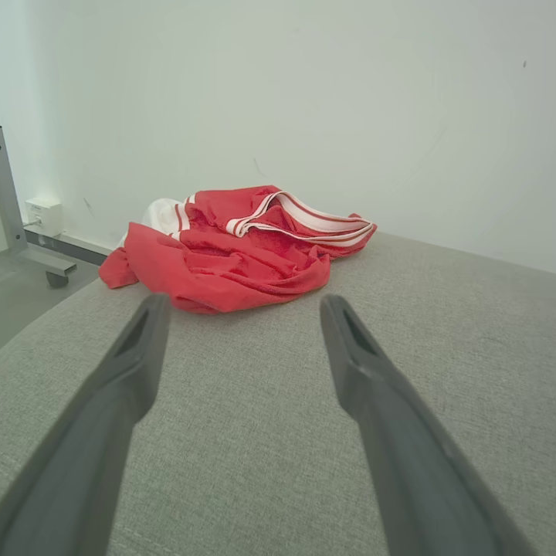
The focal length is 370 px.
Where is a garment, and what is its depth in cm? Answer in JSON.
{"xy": [239, 255], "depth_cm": 35.6}
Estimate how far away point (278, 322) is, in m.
0.32
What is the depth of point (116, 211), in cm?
95.7
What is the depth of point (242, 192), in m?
0.48
